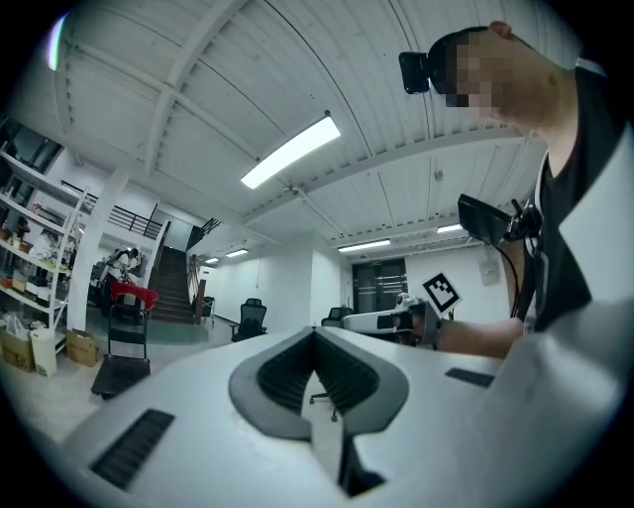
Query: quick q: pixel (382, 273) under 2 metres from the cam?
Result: nope
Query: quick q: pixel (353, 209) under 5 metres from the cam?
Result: yep
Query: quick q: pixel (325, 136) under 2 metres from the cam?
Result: yep
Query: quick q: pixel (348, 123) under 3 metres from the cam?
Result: yep
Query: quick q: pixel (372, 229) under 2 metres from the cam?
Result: nope
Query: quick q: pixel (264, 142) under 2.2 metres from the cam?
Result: yep
